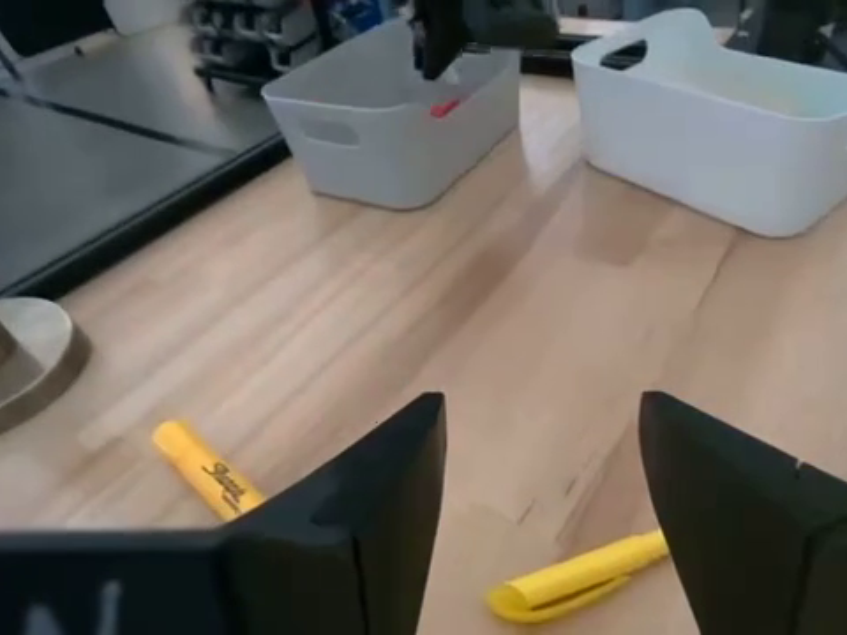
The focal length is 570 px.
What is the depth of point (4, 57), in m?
3.93
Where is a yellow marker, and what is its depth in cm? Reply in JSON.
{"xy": [547, 593], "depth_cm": 20.6}
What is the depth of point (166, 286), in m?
0.40
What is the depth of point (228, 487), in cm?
24.6
